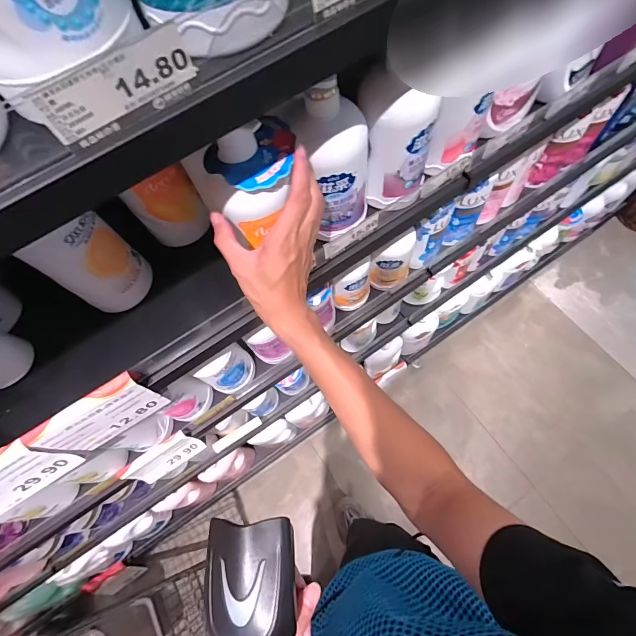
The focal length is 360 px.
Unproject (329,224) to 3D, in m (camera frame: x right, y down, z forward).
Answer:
(0.016, -0.126, 0.481)

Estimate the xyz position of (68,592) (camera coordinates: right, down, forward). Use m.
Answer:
(-0.839, 0.921, 1.207)

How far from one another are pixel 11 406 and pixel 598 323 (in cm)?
206.2

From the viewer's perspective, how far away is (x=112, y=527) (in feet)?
3.253

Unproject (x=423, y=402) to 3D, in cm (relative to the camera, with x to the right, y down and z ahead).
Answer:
(44.0, 35.2, 150.3)

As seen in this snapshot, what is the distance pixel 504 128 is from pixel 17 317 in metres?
0.777

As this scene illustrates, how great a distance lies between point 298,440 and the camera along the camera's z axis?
1.379 metres

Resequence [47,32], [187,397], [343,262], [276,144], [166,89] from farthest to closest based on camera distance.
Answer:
[187,397], [343,262], [276,144], [166,89], [47,32]

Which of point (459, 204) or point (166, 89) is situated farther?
point (459, 204)

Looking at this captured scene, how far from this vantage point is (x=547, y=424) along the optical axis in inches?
57.29

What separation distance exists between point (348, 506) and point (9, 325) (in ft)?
3.963

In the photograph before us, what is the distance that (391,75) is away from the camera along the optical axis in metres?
0.397

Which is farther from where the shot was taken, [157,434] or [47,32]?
[157,434]

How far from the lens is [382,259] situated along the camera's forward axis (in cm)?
70.1

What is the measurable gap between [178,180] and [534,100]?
552mm

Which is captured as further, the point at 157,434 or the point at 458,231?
the point at 458,231

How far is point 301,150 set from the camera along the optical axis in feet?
1.120

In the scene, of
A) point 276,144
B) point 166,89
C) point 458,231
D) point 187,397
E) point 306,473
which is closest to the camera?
point 166,89

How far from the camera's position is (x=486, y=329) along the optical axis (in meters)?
1.618

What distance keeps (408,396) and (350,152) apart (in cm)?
127.2

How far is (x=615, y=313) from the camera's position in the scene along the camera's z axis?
165.0 centimetres

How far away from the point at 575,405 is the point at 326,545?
1176 mm

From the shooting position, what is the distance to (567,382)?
1546mm
